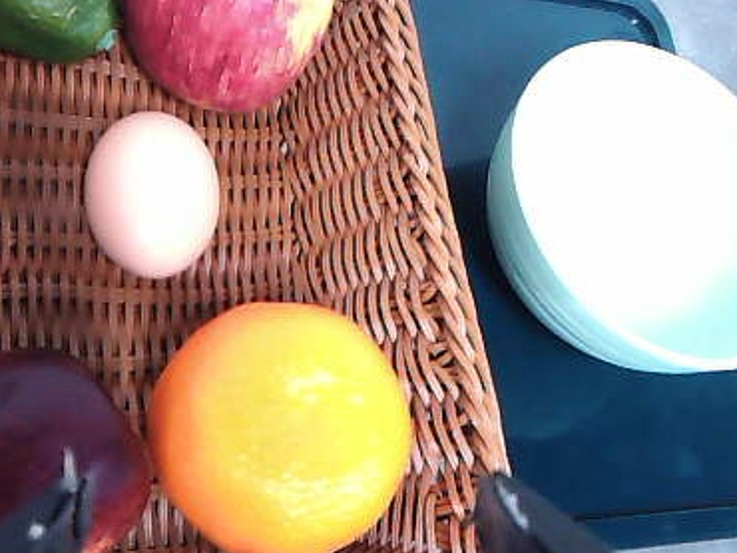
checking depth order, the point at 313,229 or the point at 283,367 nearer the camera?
The point at 283,367.
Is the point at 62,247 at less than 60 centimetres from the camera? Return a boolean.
True
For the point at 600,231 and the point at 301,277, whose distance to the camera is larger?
The point at 600,231.
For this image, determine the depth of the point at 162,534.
27.9 centimetres.
